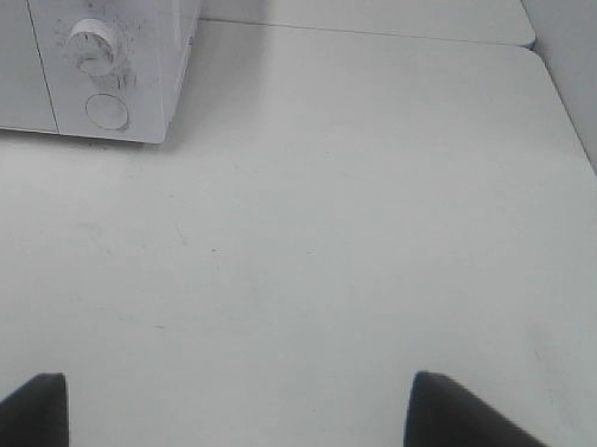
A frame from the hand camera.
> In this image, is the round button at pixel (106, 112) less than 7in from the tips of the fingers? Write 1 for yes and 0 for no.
0
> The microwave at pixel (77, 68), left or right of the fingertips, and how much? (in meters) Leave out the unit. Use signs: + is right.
-0.119
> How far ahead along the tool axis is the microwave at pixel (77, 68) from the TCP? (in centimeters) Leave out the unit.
39.0
